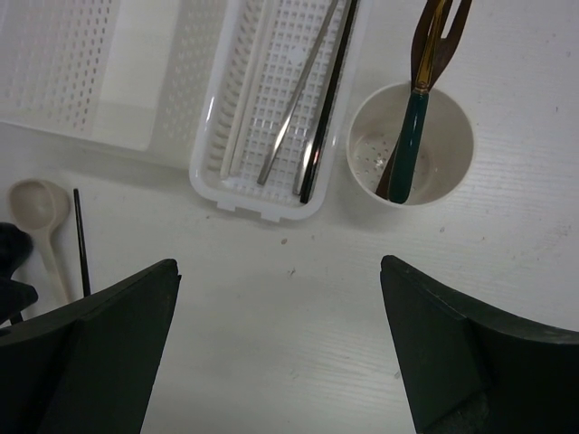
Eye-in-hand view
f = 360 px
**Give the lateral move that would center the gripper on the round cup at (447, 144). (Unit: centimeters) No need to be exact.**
right by 11 centimeters

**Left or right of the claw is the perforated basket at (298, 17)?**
right

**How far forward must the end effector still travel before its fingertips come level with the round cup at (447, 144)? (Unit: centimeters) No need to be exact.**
11 centimeters

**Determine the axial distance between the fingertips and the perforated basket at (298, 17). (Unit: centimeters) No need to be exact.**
24 centimeters

